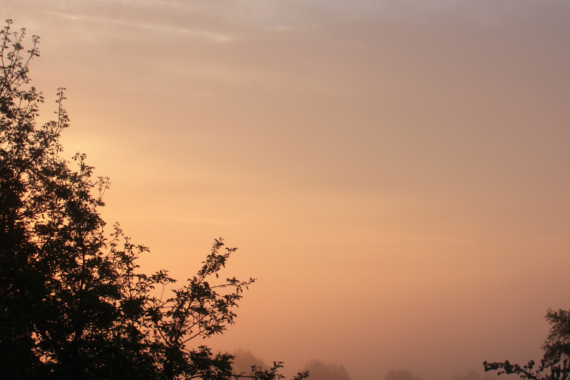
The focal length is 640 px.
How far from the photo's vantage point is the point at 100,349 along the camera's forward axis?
13168mm

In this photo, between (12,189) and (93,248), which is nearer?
(93,248)

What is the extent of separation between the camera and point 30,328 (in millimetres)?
13299

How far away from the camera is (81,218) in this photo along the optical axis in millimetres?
16624

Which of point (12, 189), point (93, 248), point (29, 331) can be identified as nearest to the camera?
point (29, 331)

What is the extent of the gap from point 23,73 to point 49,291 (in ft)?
40.0

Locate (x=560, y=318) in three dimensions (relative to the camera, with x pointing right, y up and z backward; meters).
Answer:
(16.41, -7.70, -37.22)

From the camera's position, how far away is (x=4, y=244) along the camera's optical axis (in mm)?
17159

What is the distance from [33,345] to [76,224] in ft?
15.0

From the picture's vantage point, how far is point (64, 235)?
1679 cm

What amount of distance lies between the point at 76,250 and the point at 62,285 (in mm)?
1707

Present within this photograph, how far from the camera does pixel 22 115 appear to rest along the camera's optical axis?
22496 mm

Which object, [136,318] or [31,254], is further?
[31,254]

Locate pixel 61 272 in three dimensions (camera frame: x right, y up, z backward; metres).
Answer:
(-5.01, -1.87, -14.99)

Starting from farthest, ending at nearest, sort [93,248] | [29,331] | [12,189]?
[12,189]
[93,248]
[29,331]

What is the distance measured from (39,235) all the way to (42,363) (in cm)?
616

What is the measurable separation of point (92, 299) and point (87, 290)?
0.40 meters

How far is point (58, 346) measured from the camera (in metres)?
13.1

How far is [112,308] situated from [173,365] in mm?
1734

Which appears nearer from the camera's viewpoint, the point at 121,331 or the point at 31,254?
the point at 121,331

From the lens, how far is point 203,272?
50.1 ft

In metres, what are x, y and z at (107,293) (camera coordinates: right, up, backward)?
(-3.69, -2.17, -13.81)

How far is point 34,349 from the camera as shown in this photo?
1319 cm
